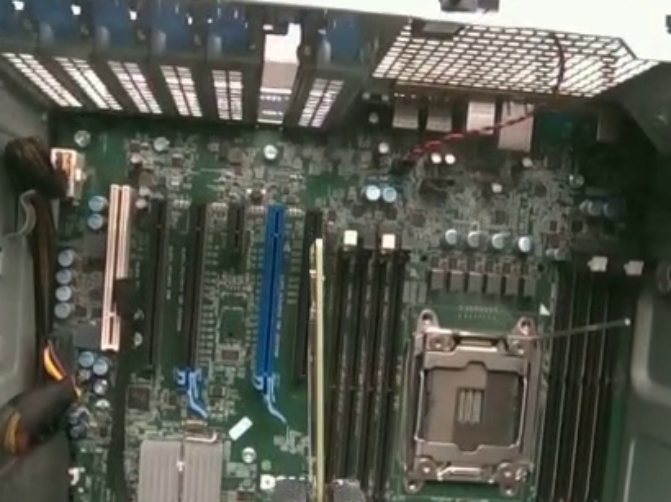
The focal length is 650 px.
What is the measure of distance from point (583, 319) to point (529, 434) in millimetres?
71

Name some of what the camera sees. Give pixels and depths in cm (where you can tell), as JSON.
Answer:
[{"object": "ram", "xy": [319, 396]}, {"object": "socket", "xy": [470, 403], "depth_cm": 36.1}]

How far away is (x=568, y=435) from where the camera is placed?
369 millimetres

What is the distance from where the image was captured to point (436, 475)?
35.4 cm

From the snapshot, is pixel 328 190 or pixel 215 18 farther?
pixel 328 190

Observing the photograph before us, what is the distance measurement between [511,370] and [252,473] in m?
0.154

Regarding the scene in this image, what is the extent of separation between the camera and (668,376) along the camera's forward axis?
0.352 metres

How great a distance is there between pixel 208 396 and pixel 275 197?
115 millimetres

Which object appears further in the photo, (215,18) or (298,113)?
(298,113)

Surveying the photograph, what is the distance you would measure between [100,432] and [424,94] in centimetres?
24.8

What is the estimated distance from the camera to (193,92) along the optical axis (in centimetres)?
29.3

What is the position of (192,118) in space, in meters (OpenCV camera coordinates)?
(-0.075, -0.069, 0.339)

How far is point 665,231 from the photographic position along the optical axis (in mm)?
365

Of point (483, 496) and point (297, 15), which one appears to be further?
point (483, 496)

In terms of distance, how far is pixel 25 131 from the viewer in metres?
0.302

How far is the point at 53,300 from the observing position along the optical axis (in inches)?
13.02

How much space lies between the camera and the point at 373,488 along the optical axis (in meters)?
0.351

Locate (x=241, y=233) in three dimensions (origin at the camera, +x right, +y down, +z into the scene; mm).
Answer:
(-50, -9, 339)
